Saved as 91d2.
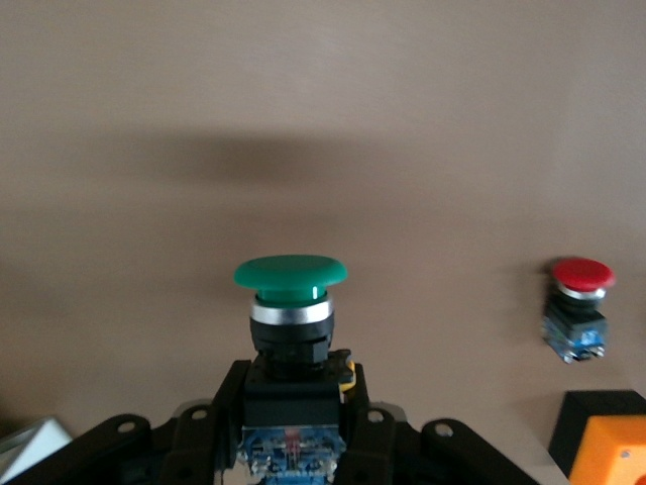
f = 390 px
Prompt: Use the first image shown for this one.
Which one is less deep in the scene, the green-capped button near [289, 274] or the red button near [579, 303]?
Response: the green-capped button

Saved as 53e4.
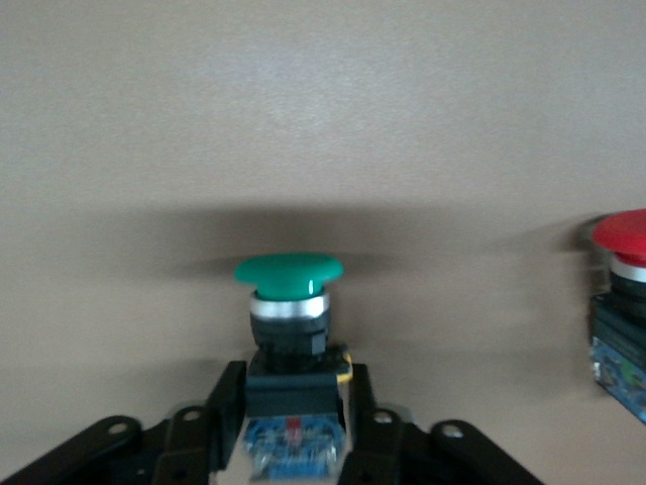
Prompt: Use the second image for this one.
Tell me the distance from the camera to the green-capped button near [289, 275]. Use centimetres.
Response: approx. 14.0 centimetres

